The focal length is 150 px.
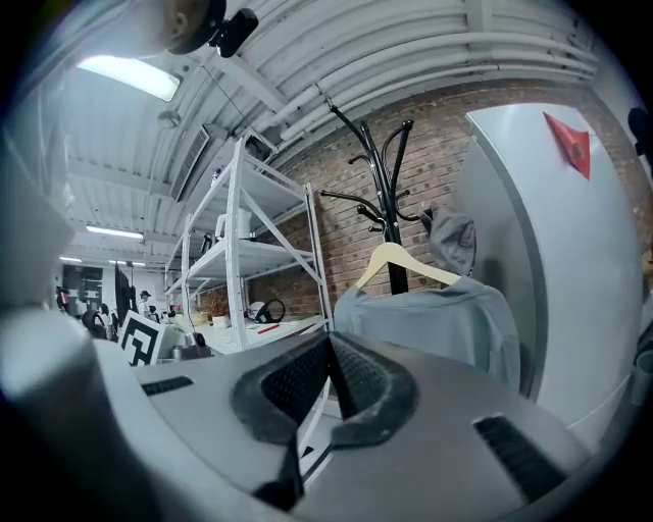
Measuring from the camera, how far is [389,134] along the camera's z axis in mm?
929

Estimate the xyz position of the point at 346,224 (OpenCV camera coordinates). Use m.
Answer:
(0.136, -0.232, 1.066)

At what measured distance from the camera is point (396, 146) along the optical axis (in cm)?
89.9

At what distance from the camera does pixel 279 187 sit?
94.1cm

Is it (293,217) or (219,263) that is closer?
(219,263)

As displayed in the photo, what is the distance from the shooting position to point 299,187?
3.446ft

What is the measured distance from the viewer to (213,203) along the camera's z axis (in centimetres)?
95.2

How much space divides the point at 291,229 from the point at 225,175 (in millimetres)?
722

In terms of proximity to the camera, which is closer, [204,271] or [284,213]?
[204,271]

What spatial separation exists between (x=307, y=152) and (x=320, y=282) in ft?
4.157

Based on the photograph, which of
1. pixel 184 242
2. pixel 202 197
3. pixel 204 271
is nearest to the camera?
pixel 204 271

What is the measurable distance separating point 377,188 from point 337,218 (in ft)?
2.243

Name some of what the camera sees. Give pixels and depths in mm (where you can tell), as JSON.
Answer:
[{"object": "rack", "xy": [383, 164], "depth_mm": 428}, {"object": "shirt", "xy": [439, 321]}]

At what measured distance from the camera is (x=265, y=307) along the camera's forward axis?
90.3 cm

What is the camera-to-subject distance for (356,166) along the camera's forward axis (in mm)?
1057

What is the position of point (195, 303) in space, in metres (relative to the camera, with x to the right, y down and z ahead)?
(-2.312, 0.804, 2.167)

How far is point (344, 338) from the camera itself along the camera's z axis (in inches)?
3.72

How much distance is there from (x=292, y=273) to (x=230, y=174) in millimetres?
858
